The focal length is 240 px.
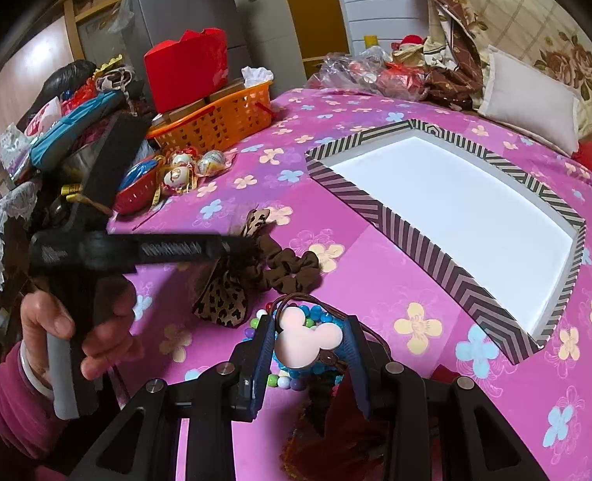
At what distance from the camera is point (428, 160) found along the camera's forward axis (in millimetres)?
305

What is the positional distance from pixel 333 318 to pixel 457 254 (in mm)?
138

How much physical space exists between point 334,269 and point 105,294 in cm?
18.5

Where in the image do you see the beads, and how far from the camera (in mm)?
(314, 313), 149 mm

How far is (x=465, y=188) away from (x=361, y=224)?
0.16 m

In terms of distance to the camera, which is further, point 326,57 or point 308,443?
point 326,57

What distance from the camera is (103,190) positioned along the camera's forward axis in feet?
0.35

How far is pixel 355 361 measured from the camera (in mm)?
83

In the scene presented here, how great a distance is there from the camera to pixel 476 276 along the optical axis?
167 millimetres

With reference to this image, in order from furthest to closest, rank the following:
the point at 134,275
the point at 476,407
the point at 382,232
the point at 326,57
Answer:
the point at 326,57 > the point at 134,275 > the point at 382,232 > the point at 476,407

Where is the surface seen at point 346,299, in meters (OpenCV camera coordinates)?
(0.041, 0.047, 0.186)

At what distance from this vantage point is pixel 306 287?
190 millimetres

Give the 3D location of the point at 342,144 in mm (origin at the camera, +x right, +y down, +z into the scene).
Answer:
(66, -139, 322)

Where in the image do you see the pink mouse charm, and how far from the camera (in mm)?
(308, 338), 115 mm

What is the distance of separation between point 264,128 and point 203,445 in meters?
0.62

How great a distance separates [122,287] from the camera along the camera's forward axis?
12.9 centimetres

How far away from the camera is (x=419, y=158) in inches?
12.33

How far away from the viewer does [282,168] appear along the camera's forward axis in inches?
14.57

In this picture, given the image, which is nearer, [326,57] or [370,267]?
[370,267]
